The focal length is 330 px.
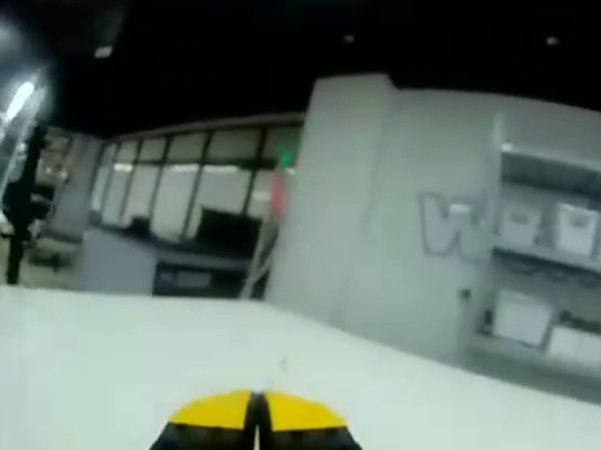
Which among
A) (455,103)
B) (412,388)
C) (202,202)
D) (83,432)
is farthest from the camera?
(202,202)

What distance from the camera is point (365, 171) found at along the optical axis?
3370 mm

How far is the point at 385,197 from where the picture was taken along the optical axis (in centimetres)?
321.7

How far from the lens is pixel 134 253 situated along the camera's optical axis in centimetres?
211.2

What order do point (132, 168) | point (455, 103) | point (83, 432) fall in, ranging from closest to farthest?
point (83, 432) < point (455, 103) < point (132, 168)

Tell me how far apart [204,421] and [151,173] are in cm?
524.4

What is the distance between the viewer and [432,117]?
3.16 meters

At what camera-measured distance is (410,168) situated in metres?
3.17

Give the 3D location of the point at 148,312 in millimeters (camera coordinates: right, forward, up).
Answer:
(-320, 628, -188)

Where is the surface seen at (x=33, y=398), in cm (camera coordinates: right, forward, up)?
(-25.2, 20.6, -16.9)

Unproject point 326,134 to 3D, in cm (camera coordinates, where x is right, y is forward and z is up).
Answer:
(31.3, 357.9, 101.0)

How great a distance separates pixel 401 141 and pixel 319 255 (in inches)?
57.69

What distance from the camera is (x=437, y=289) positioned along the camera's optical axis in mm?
2836

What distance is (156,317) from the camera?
24.31 inches

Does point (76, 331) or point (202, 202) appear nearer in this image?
point (76, 331)

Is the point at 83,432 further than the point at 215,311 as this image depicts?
No

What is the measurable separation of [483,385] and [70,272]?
130.69 inches

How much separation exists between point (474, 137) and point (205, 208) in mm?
3411

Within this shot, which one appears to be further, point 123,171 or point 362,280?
point 123,171

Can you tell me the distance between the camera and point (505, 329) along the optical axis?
2.20m

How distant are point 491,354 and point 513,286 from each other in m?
0.60

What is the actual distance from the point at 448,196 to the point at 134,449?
323.6 cm

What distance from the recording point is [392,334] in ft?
9.54
